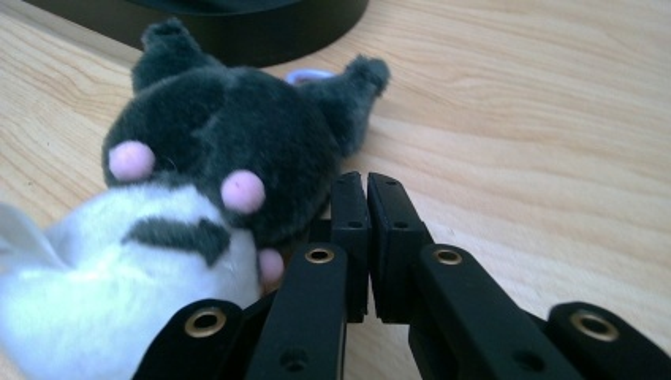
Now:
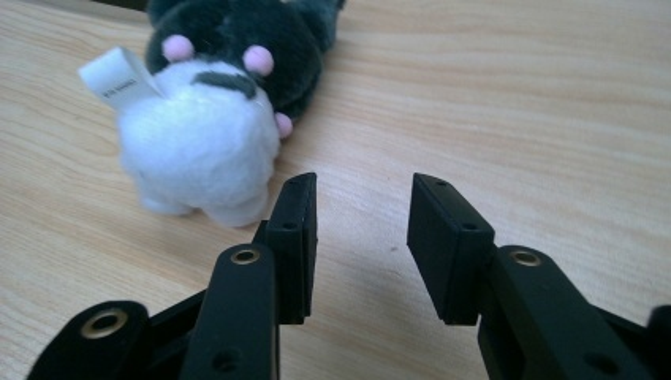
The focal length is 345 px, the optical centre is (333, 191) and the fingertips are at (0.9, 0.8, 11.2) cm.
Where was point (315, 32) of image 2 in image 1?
[338, 134]
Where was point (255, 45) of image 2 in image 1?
[241, 170]
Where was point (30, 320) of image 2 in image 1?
out of view
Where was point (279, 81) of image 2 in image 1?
[272, 214]
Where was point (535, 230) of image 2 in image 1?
out of view
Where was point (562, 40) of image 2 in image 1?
[664, 174]
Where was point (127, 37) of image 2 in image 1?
[121, 82]
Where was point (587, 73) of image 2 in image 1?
out of view
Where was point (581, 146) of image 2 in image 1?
out of view
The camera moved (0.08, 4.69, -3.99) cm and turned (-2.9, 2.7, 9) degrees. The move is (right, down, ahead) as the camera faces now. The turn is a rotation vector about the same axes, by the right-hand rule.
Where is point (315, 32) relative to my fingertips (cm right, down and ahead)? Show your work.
Match in image 1: (338, 134)
Lens distortion: small
Without the rotation = (338, 134) rotated by (2.9, -2.7, -9) degrees = (311, 117)
Shift in y = 117 - 32 = 85 px
Pixels from centre = 117 - 191 = -74 px
Depth = (focal length * move down - pixels from centre * move ahead) / shift = (345 * 4.69 - (-74) * (-3.99)) / 85 = (1618.05 - 295.26) / 85 = 1322.79 / 85 = 15.6 cm
Right of the camera = (x - centre x) * depth / focal length = (315 - 333) * 15.6 / 345 = -0.8 cm
Down from the camera = (y - centre y) * depth / focal length = (32 - 191) * 15.6 / 345 = -7.2 cm
Offset = (right, down, depth) - fingertips = (-0.8, -7.2, 15.6) - (0.9, 0.8, 11.2) = (-1.7, -8.0, 4.4) cm
Would closing now pinch that exact spot? no
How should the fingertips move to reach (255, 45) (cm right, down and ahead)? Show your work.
Match in image 1: (241, 170)
Lens distortion: small
Without the rotation = (241, 170) rotated by (2.9, -2.7, -9) degrees = (219, 168)
Shift in y = 168 - 45 = 123 px
Pixels from centre = 168 - 191 = -23 px
Depth = (focal length * move down - pixels from centre * move ahead) / shift = (345 * 4.69 - (-23) * (-3.99)) / 123 = (1618.05 - 91.77) / 123 = 1526.28 / 123 = 12.4 cm
Right of the camera = (x - centre x) * depth / focal length = (255 - 333) * 12.4 / 345 = -2.8 cm
Down from the camera = (y - centre y) * depth / focal length = (45 - 191) * 12.4 / 345 = -5.2 cm
Offset = (right, down, depth) - fingertips = (-2.8, -5.2, 12.4) - (0.9, 0.8, 11.2) = (-3.7, -6.0, 1.2) cm
Would closing now pinch that exact spot? no
